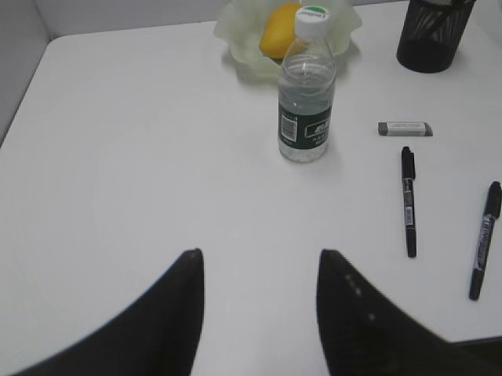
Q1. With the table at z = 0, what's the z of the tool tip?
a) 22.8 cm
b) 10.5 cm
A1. a

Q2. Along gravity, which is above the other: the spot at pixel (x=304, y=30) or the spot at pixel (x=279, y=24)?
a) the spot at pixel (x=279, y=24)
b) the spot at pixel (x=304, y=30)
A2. b

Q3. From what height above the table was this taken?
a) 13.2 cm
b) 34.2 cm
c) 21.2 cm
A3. b

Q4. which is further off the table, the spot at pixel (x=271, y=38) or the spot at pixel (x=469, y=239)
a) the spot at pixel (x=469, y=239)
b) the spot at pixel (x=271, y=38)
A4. b

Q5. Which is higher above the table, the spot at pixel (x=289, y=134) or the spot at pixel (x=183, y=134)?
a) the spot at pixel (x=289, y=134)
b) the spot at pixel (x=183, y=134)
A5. a

